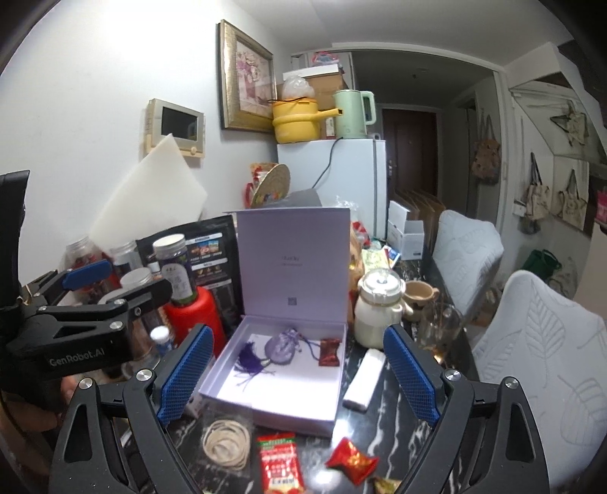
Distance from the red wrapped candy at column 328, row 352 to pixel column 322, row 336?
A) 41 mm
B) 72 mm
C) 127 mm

A)

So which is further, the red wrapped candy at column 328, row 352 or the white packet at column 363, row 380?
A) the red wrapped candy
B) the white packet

A)

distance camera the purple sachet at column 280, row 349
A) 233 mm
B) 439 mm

B)

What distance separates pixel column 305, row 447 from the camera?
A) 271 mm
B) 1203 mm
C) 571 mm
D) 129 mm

A)

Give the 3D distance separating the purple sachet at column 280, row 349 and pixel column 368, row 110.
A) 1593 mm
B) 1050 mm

B)

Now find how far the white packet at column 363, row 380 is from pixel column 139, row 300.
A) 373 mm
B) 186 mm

A)

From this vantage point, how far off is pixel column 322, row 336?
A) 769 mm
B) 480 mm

B)

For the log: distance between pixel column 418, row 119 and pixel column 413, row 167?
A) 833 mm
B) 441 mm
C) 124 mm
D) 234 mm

A)

